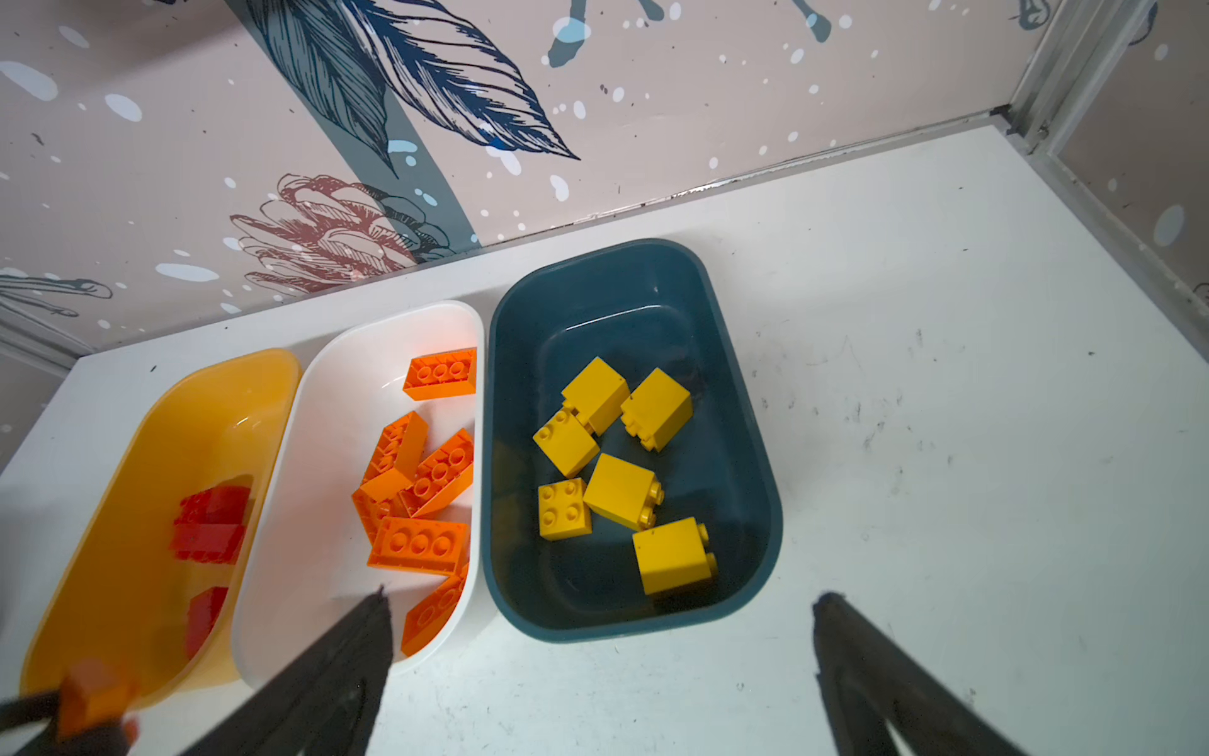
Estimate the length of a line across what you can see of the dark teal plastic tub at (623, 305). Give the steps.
True span: about 16.4 cm
Edges: (484, 482), (751, 409)
Span in pixels = sqrt((751 - 484)^2 + (482 - 409)^2) = 277 px
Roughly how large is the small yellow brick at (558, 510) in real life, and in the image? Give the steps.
True span: about 3.1 cm
Edges: (539, 514), (584, 505)
Span in pixels = sqrt((584 - 539)^2 + (514 - 505)^2) = 46 px
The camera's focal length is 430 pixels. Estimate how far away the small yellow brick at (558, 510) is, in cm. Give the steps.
Depth = focal length * true span / span in pixels = 430 * 3.1 / 46 = 29.0 cm
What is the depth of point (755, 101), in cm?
40.1
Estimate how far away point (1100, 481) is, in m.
0.239
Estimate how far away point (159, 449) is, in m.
0.375
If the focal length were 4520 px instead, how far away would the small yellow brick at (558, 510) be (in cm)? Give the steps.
Depth = focal length * true span / span in pixels = 4520 * 3.1 / 46 = 304.6 cm
